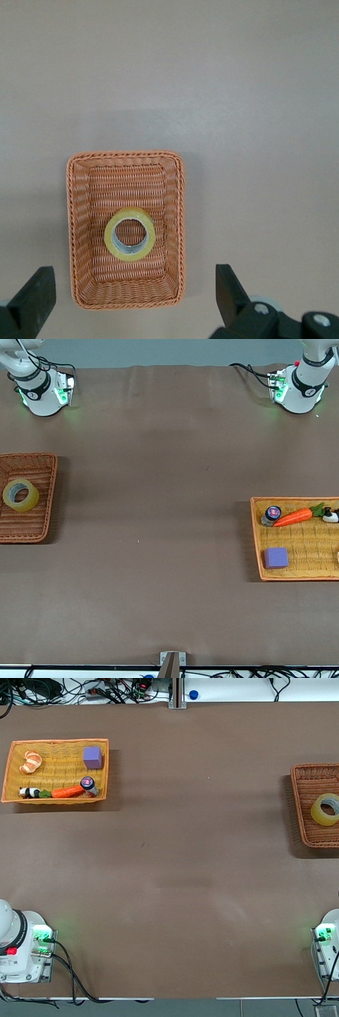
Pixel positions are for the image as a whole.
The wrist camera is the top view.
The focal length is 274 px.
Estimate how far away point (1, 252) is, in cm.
62.5
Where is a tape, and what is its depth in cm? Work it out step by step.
Pixel: (111, 236)
Edge pixels: (111, 253), (149, 215)
Size in the image = √((149 − 111)² + (253 − 215)²) = 54 px
Real size ≈ 11.6 cm
Distance from the camera = focal length × real size ÷ size in the image = 274 × 11.6 ÷ 54 = 58.9 cm
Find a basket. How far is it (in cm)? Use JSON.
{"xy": [125, 304], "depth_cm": 58.7}
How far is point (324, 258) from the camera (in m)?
0.66
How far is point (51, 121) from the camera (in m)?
0.61
